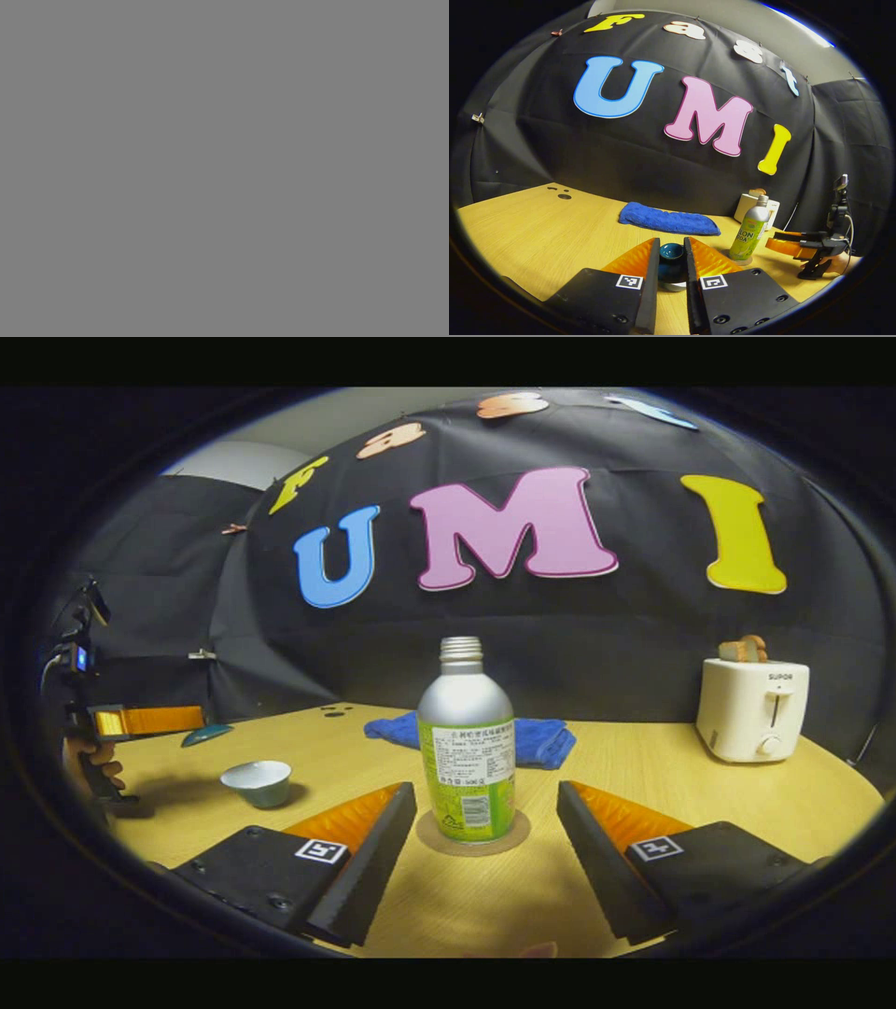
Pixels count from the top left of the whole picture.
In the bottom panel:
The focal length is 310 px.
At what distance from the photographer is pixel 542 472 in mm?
403

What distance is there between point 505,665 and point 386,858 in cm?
49.5

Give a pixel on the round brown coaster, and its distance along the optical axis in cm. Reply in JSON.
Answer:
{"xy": [475, 848], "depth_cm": 21.0}

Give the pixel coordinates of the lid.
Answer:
(207, 735)

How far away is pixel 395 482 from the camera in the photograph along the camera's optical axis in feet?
1.757

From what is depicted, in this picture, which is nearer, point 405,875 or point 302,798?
point 405,875

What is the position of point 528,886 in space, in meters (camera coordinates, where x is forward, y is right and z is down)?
(0.154, 0.051, 0.174)

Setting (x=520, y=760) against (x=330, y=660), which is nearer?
(x=520, y=760)

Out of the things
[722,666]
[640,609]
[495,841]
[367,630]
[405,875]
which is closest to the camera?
[405,875]

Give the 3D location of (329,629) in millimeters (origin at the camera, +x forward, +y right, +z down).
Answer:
(727, -310, -128)

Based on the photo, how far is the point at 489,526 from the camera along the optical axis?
48.2 cm

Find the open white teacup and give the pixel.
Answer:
(256,782)

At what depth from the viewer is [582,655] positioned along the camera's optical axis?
487 millimetres

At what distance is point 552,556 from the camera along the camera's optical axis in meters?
0.450

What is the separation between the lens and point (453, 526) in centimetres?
51.2

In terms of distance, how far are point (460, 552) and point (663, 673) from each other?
453 millimetres

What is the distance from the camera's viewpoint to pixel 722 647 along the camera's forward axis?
1.021ft

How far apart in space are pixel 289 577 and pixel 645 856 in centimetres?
93.7

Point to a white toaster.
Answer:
[755, 710]

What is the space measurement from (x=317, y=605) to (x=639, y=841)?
79.0cm

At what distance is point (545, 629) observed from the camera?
50.3 cm
